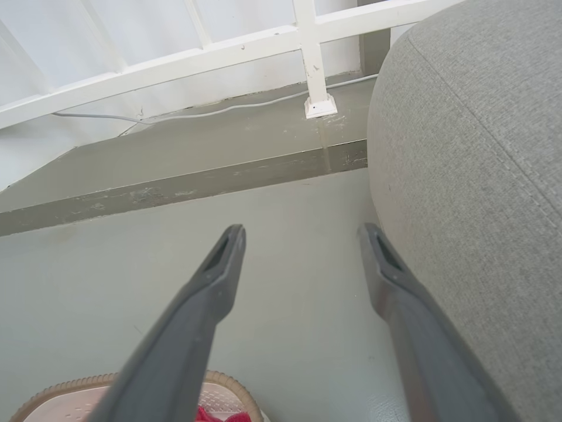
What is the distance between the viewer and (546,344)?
108 mm

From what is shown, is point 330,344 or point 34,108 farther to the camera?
point 34,108

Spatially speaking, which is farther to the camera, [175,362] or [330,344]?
[330,344]

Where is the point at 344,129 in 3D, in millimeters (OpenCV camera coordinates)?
(135, -172, 597)

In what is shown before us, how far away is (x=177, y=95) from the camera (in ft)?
2.897

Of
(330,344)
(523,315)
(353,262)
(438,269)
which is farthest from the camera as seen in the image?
(353,262)

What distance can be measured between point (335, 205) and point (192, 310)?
0.503m

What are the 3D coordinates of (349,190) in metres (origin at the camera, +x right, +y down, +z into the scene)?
(0.140, -0.041, 0.573)

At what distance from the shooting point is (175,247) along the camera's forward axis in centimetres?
59.5

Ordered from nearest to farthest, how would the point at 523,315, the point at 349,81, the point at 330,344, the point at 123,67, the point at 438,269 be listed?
the point at 523,315
the point at 438,269
the point at 330,344
the point at 123,67
the point at 349,81

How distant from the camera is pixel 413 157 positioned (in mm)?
218

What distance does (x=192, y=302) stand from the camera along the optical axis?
0.074m

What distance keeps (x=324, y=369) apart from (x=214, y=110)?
0.703m

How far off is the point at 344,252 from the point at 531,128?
1.191ft

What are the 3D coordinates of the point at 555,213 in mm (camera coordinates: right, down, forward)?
(118, 1, 115)

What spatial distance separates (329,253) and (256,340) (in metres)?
0.182

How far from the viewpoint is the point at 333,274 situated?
1.519 feet

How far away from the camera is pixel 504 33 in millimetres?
187

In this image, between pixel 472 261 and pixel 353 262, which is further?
pixel 353 262

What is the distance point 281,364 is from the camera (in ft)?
1.285

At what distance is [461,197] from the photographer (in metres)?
0.163

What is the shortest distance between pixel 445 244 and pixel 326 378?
10.94 inches

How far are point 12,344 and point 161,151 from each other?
0.492 meters
